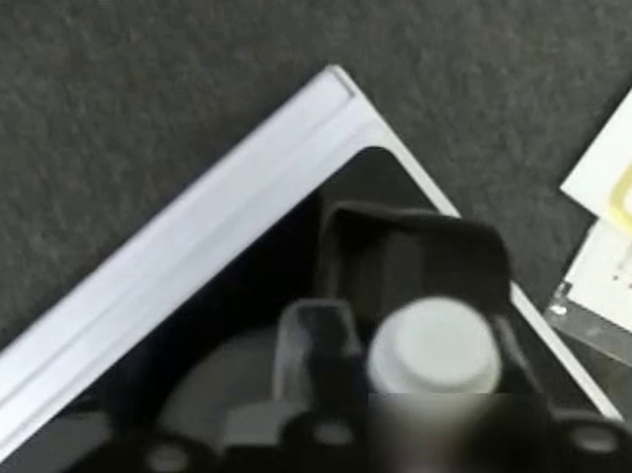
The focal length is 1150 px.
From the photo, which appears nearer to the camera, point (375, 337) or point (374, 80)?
point (375, 337)

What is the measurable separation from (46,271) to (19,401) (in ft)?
0.111

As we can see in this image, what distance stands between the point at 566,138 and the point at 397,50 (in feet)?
0.174

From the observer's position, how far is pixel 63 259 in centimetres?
29.0

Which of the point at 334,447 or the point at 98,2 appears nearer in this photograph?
the point at 334,447

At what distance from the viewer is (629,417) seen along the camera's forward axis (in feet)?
1.088

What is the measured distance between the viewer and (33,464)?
0.927 feet

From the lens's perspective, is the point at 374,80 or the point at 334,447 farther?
the point at 374,80

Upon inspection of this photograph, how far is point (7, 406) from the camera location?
0.282 meters

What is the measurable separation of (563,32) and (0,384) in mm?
174

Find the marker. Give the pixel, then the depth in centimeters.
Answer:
(433, 342), 14.5 centimeters

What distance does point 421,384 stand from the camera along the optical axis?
0.142 m

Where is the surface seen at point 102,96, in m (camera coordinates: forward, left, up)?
(0.287, 0.054, 0.035)

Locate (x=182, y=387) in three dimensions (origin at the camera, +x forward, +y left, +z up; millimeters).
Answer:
(287, 34, -38)

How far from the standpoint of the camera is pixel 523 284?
320 millimetres

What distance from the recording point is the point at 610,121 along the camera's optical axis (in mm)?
319

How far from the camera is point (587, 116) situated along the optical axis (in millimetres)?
320

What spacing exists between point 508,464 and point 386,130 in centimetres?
17.3
